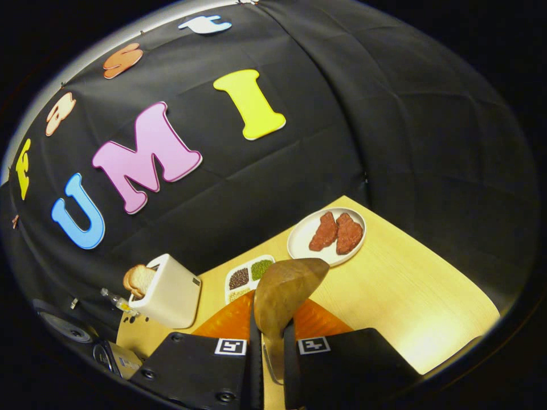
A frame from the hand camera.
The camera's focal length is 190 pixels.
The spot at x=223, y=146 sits 56 centimeters from the camera.
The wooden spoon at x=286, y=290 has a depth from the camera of 8 centimeters.
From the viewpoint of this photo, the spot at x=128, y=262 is 55 centimeters away.
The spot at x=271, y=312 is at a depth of 8 centimeters.
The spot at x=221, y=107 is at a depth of 52 centimeters.
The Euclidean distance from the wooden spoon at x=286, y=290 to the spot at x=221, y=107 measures 63 centimeters.
